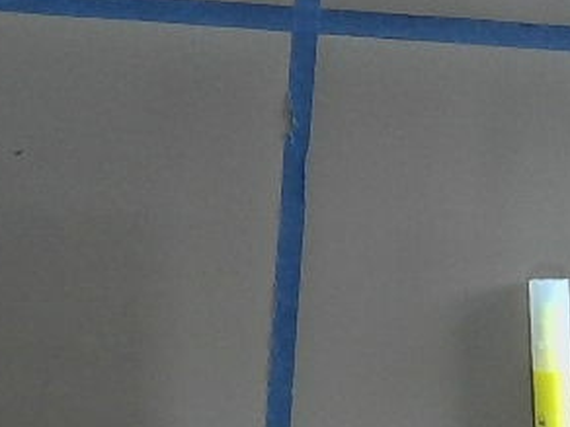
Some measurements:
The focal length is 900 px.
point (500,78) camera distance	36.2 centimetres.
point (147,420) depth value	36.1 centimetres.
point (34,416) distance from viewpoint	36.1 centimetres.
